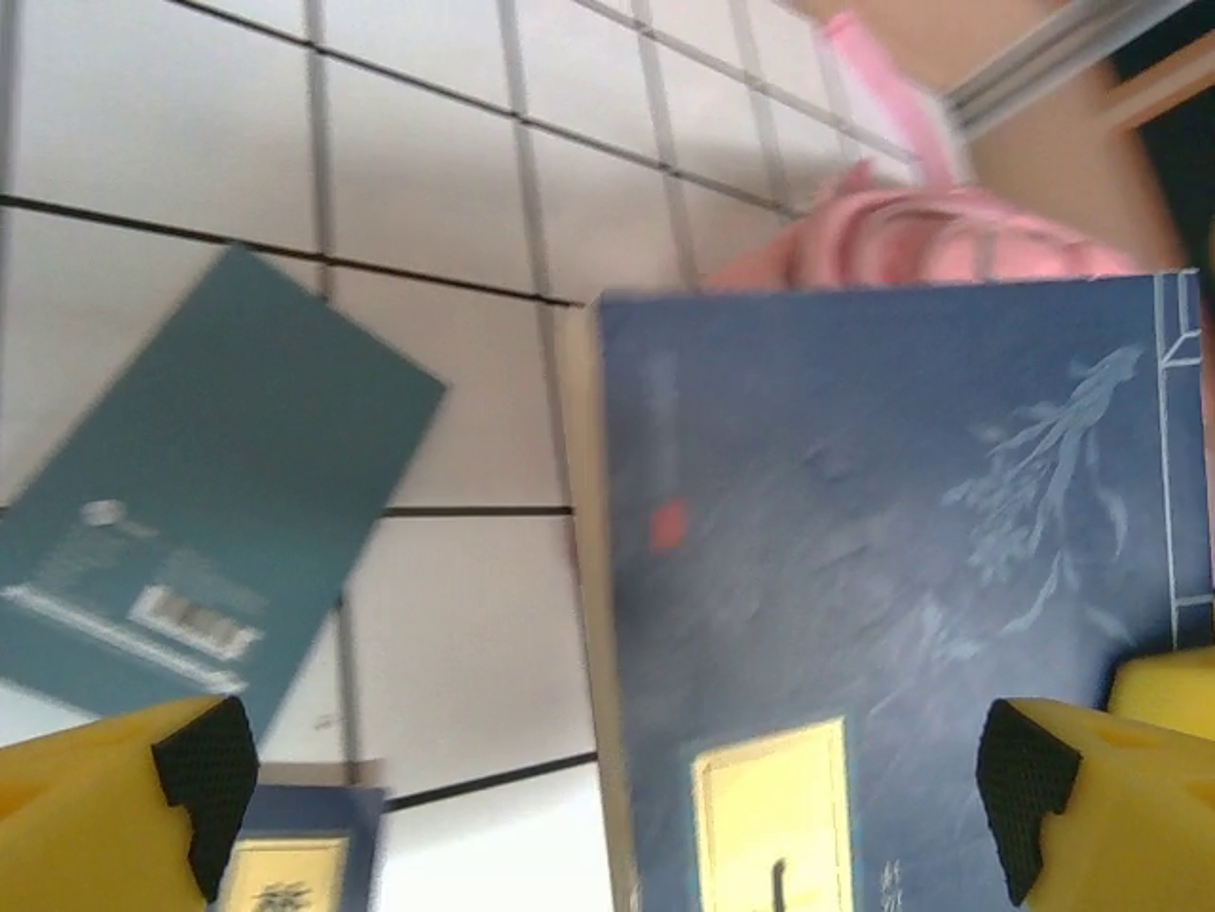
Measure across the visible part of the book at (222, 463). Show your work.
True size ≈ 14.7 cm
Edges: (87, 711), (314, 296)
Size in the image = √((314 − 87)² + (711 − 296)²) = 473 px
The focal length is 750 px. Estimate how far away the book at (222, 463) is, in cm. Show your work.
Depth = focal length × true size / size in the image = 750 × 14.7 / 473 = 23.3 cm
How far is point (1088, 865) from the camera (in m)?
0.07
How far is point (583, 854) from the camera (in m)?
0.28
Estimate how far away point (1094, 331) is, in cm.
14.7
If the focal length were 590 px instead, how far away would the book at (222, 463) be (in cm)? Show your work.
Depth = focal length × true size / size in the image = 590 × 14.7 / 473 = 18.3 cm
